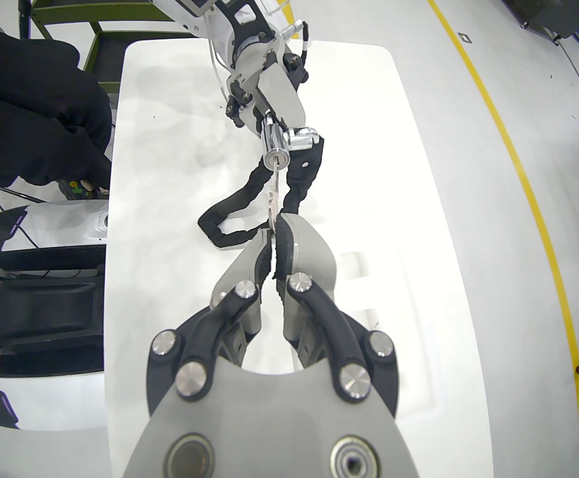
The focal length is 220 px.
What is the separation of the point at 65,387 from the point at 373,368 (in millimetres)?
733

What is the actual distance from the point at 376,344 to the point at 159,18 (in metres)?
1.068

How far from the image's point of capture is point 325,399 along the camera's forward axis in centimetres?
5.4

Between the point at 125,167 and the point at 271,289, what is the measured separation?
0.320 m

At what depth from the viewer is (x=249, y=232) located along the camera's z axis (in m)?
0.343

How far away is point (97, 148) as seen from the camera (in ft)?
1.883

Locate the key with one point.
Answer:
(272, 190)

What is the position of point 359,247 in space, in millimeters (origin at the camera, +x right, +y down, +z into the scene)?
(124, 26, 340)

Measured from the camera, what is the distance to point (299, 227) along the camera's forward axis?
0.108 m

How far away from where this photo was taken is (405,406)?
317 mm

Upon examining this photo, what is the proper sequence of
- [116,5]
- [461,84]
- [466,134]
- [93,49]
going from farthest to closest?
[461,84], [466,134], [93,49], [116,5]

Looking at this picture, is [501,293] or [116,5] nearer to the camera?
[116,5]

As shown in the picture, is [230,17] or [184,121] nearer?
[230,17]

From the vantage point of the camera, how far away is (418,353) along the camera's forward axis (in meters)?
0.322

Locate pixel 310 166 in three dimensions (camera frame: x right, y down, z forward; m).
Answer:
(0.027, -0.058, 0.193)

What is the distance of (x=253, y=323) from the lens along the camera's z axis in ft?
0.269

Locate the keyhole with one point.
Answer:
(276, 158)

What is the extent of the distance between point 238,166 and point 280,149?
24.6 cm

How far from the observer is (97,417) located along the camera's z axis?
1.549 feet
